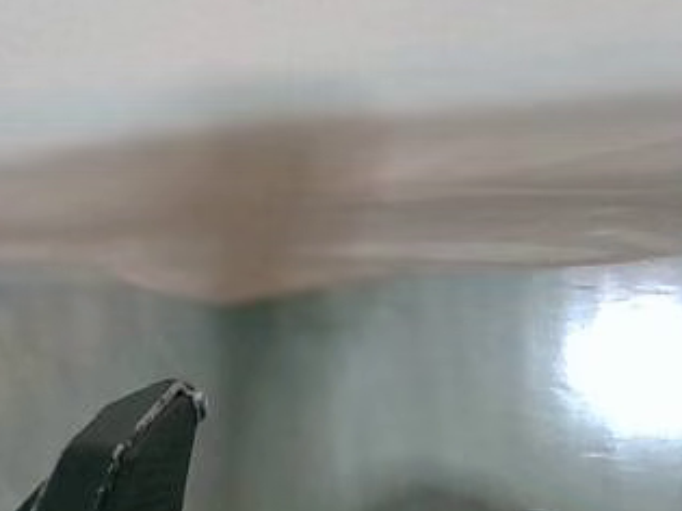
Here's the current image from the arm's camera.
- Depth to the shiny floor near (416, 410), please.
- Depth: 0.668m.
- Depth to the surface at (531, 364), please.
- Depth: 0.644m.
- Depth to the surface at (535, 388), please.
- Depth: 0.643m.
